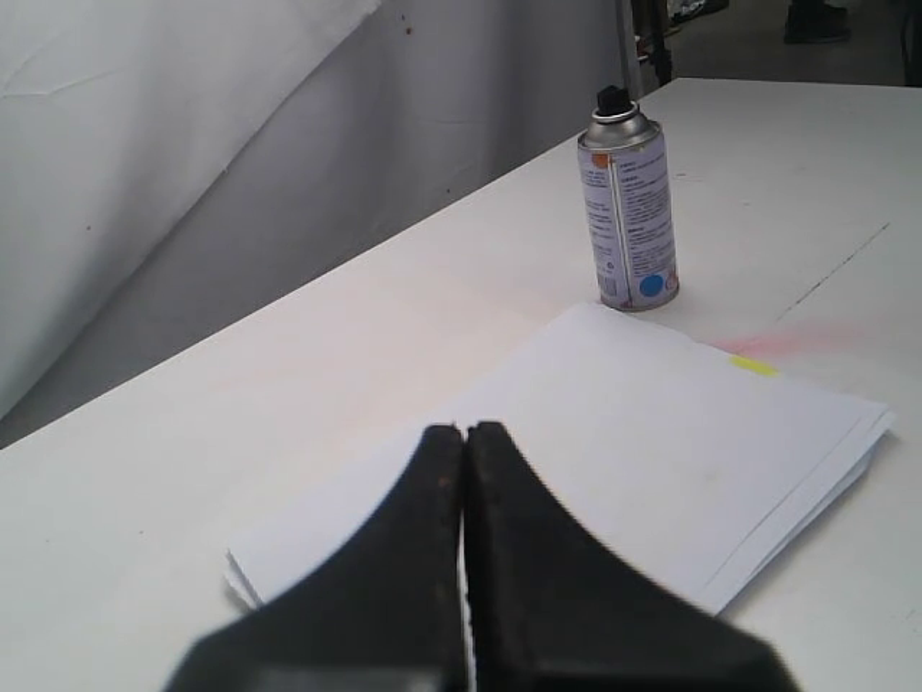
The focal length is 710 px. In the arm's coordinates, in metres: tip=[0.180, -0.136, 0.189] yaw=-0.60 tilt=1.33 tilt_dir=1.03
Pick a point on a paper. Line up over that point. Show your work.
Paper: at (649, 449)
Going straight down, the gripper lands: below the image
Gap right in the image ≈ 0.063 m
Gap up in the image ≈ 0.213 m
Image right, in the arm's axes = (cos(yaw), sin(yaw)) = (cos(-0.60), sin(-0.60)) = (0.825, -0.565)
Image up, in the arm's axes = (-sin(yaw), cos(yaw)) = (0.565, 0.825)
Move = gap right × image right + gap up × image up = 0.063 × (0.825, -0.565) + 0.213 × (0.565, 0.825) = (0.172, 0.140) m
New position = tip + move = (0.180, -0.136) + (0.172, 0.140) = (0.352, 0.004) m
Distance to move = √(0.172² + 0.140²) = 0.222 m
Lined up already (within 0.02 m)? 0.222 ≥ 0.02, so no
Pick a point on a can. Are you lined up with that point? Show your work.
Can: at (627, 216)
Going straight down, the gripper lands: below the image
Gap right in the image ≈ 0.085 m
Gap up in the image ≈ 0.367 m
Image right, in the arm's axes = (cos(yaw), sin(yaw)) = (cos(-0.60), sin(-0.60)) = (0.825, -0.565)
Image up, in the arm's axes = (-sin(yaw), cos(yaw)) = (0.565, 0.825)
Move = gap right × image right + gap up × image up = 0.085 × (0.825, -0.565) + 0.367 × (0.565, 0.825) = (0.277, 0.255) m
New position = tip + move = (0.180, -0.136) + (0.277, 0.255) = (0.457, 0.119) m
Distance to move = √(0.277² + 0.255²) = 0.377 m
Lined up (within 0.02 m)? 0.377 ≥ 0.02, so no
